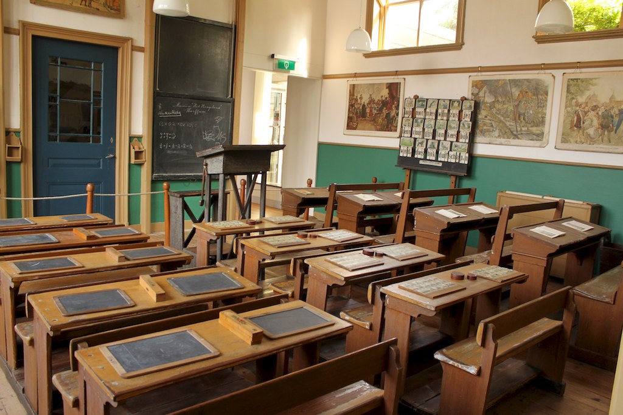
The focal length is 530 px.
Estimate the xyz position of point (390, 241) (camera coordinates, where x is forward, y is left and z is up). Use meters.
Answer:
(5.62, -0.84, -0.36)

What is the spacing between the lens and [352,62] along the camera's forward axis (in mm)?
8766

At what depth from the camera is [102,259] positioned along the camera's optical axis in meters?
3.17

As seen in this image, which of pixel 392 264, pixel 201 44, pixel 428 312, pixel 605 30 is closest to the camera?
pixel 428 312

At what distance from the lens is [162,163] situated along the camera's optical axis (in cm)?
724

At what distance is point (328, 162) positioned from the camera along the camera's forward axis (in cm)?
921

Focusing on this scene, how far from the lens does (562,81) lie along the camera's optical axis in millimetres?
6375

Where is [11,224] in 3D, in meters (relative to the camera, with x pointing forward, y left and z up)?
(3.94, 2.24, -0.13)

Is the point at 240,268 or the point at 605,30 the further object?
the point at 605,30

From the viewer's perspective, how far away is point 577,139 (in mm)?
6250

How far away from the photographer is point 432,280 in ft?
10.3

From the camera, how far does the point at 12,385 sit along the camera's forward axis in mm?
2980

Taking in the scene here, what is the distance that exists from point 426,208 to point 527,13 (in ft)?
10.9

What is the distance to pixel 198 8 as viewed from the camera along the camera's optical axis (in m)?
7.24

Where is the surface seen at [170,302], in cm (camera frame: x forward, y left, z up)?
(254, 68, -46)

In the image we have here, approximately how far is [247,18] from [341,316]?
5974mm

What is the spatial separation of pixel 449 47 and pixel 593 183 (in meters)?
2.71

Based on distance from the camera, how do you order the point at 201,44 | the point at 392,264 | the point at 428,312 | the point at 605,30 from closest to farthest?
the point at 428,312 < the point at 392,264 < the point at 605,30 < the point at 201,44

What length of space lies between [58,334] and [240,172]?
2954 millimetres

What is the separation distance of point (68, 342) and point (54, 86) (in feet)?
14.2

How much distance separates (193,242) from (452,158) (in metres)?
3.73

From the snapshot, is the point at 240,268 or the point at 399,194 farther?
the point at 399,194

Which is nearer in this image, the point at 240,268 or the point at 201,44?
the point at 240,268
